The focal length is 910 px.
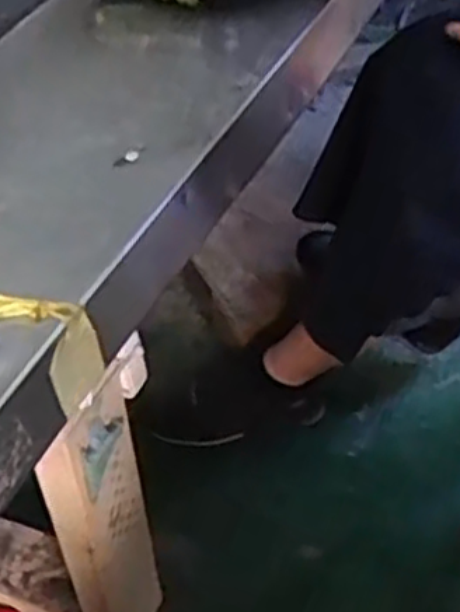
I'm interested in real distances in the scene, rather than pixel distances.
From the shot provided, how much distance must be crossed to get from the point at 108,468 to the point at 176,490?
390mm

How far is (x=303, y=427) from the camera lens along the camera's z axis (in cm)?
129.7

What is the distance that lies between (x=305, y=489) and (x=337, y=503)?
0.049 m

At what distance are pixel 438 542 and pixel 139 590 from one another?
0.421 m

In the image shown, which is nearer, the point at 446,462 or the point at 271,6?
the point at 271,6

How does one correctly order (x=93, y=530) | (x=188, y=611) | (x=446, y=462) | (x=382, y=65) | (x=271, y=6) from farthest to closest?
1. (x=446, y=462)
2. (x=188, y=611)
3. (x=382, y=65)
4. (x=93, y=530)
5. (x=271, y=6)

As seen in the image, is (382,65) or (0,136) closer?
(0,136)

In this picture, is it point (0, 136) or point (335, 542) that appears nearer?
point (0, 136)

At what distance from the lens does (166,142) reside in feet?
2.035

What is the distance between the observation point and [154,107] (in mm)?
658

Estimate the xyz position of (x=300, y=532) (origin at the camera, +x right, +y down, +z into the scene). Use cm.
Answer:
(9.7, 30.9, 120.3)

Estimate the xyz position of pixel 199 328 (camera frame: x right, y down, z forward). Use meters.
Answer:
(-0.051, 0.041, 1.549)

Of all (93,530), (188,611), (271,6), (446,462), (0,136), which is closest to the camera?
(0,136)

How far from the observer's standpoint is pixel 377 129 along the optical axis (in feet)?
3.269

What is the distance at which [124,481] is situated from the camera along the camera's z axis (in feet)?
2.903

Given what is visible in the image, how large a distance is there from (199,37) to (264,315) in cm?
66.0

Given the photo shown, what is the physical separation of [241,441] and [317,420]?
115 mm

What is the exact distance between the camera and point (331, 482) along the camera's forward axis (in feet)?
4.080

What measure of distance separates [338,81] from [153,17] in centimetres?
121.2

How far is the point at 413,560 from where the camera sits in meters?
1.168

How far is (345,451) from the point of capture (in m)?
1.279

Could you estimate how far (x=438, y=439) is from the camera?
130.4 cm

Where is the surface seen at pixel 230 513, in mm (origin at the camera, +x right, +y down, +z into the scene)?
(1, 285, 1216)
